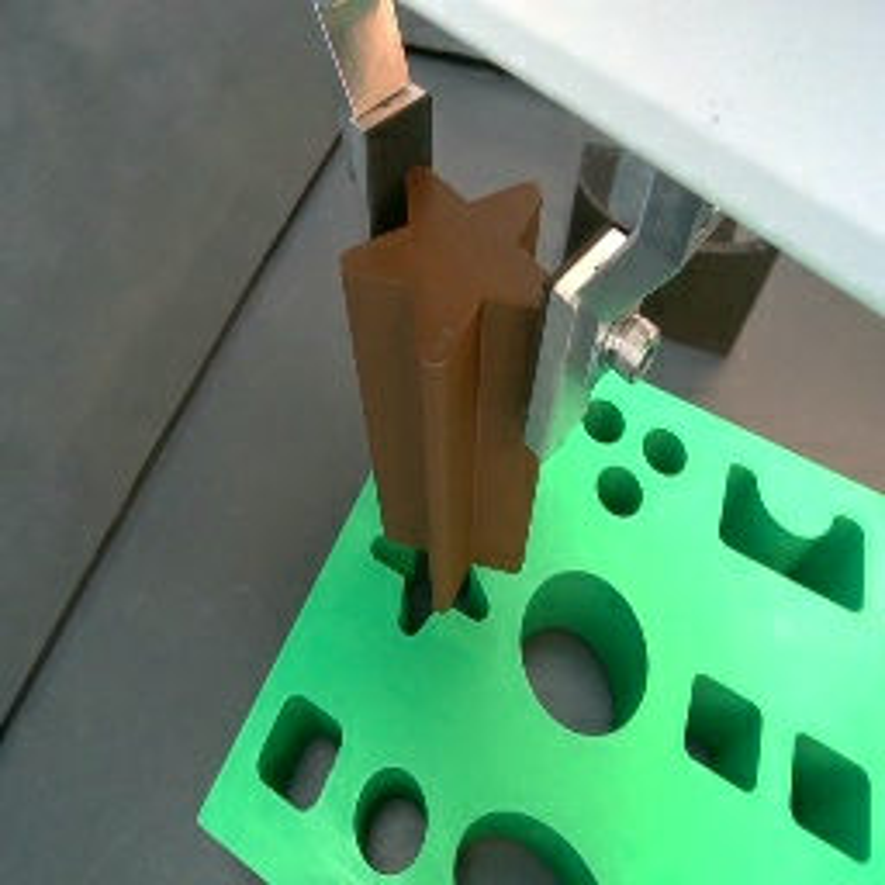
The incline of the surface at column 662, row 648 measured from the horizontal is 0°.
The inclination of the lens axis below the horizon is 54°.
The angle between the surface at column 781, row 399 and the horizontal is 0°.
